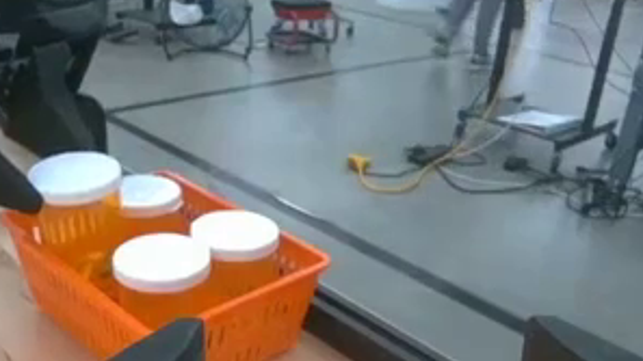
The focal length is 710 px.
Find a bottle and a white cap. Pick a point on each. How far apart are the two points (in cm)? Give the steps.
Bottle: at (159, 260), depth ≈ 32.9 cm
White cap: at (241, 236), depth ≈ 36.0 cm
Gap across the image ≈ 3.7 cm
Depth gap = 36.0 − 32.9 = 3.1 cm
Distance = √(gap across the image² + depth gap²) = √(3.7² + 3.1²) = 4.8 cm
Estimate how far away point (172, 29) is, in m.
4.574
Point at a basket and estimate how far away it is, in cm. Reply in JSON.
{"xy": [256, 323], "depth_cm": 33.9}
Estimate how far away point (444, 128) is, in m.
3.472
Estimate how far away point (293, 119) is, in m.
3.464
